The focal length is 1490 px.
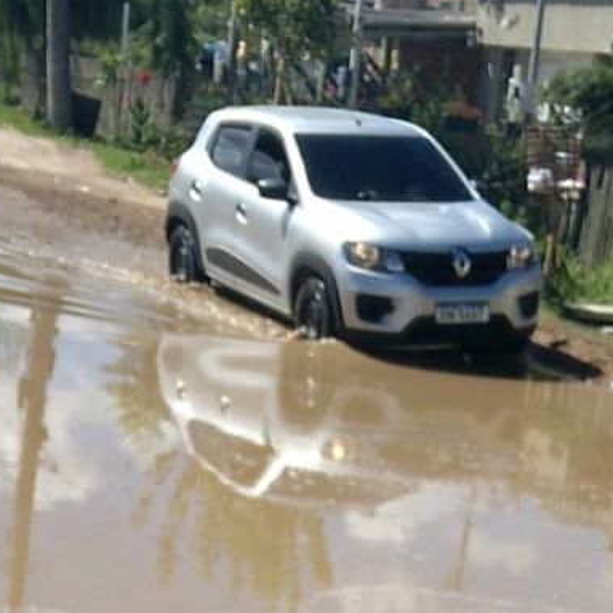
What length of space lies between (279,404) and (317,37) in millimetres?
10761

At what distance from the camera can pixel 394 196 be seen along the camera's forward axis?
1170 centimetres

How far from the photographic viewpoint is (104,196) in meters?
19.7

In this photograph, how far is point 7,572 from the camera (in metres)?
6.31

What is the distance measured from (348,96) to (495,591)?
17891 mm

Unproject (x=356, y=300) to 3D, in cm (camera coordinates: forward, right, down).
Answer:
(1063, 36, -5)

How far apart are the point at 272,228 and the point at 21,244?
168 inches

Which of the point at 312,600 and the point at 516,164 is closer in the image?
the point at 312,600

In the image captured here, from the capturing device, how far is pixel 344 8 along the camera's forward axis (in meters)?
21.5

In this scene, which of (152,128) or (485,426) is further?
(152,128)

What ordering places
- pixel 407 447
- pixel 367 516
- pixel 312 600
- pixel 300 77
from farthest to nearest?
1. pixel 300 77
2. pixel 407 447
3. pixel 367 516
4. pixel 312 600

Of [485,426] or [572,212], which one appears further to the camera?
[572,212]

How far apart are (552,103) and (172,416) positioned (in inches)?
630

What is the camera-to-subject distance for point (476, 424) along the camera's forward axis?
9.47 meters

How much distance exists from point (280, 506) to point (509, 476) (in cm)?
160

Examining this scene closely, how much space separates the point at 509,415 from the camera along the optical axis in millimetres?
9811

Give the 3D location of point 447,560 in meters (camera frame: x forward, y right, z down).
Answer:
(6.89, 0.65, 1.18)

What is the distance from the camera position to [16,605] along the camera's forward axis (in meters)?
5.97

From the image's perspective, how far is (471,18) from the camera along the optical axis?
36579 millimetres

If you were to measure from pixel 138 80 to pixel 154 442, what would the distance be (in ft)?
61.3

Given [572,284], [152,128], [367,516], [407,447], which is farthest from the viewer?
[152,128]

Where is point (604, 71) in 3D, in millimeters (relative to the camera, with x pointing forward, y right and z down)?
(23961, 4824, -3815)

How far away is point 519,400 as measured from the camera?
1021cm
